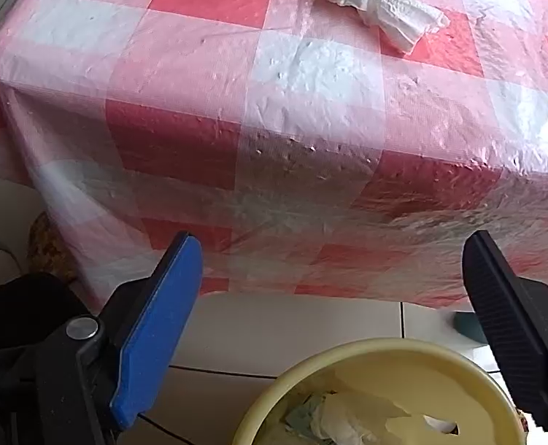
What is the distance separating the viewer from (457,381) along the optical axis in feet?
1.059

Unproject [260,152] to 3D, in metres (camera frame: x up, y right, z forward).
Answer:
(0.028, -0.005, 0.178)

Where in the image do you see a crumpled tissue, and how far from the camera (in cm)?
(384, 3), 18.7 cm

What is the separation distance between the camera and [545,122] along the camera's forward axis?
18.8 cm

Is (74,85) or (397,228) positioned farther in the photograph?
(397,228)

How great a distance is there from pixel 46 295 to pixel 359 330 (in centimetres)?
39.0

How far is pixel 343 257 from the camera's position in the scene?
0.948 feet

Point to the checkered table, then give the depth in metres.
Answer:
[406, 116], 0.178 metres

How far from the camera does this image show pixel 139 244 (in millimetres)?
297

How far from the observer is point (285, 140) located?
0.567ft

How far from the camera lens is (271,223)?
246 millimetres

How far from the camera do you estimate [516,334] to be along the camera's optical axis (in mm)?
79

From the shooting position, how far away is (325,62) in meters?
0.185

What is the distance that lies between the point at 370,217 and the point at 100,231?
6.47 inches

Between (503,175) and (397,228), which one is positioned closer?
(503,175)

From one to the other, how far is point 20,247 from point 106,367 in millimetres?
557

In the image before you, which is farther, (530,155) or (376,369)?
(376,369)

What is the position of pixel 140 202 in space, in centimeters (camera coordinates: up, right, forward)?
(0.9, -7.4, 24.2)

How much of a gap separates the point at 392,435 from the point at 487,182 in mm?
378
